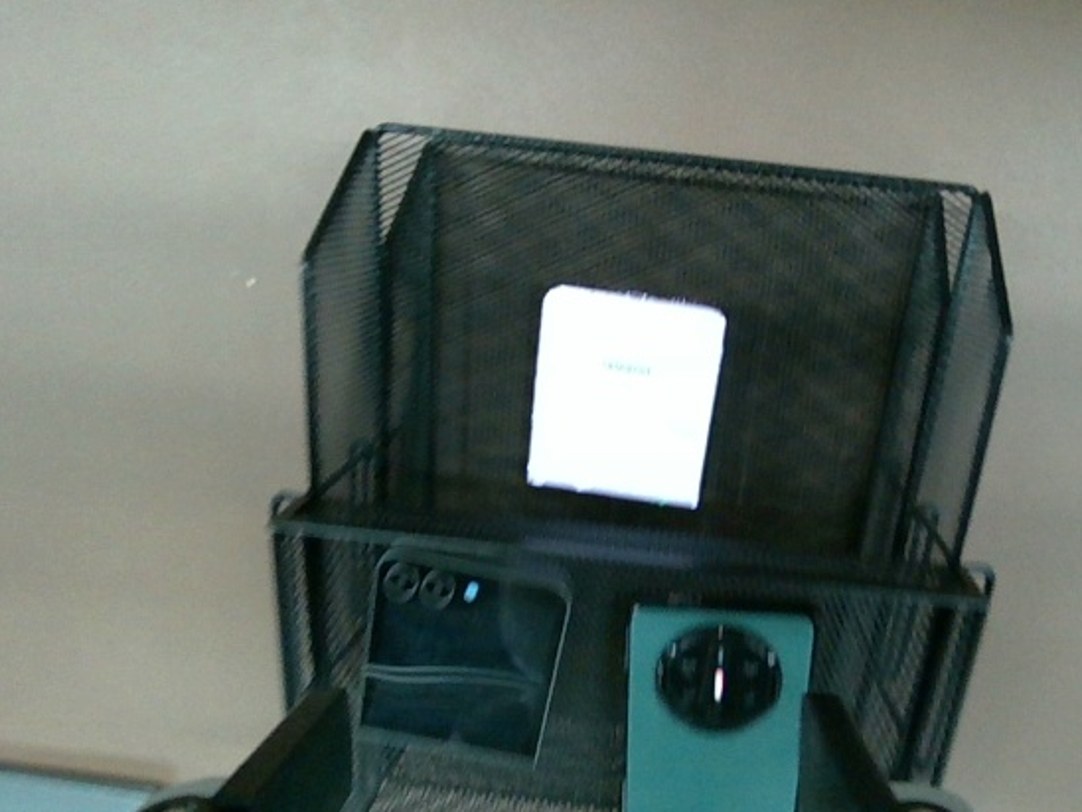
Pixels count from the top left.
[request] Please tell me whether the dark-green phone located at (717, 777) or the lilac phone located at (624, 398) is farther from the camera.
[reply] Looks like the lilac phone.
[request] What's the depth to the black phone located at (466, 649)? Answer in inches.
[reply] Close to 11.6 inches.
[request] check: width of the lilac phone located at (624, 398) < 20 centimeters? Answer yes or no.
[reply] Yes.
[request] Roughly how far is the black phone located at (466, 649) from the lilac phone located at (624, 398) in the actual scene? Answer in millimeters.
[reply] ~157 millimeters
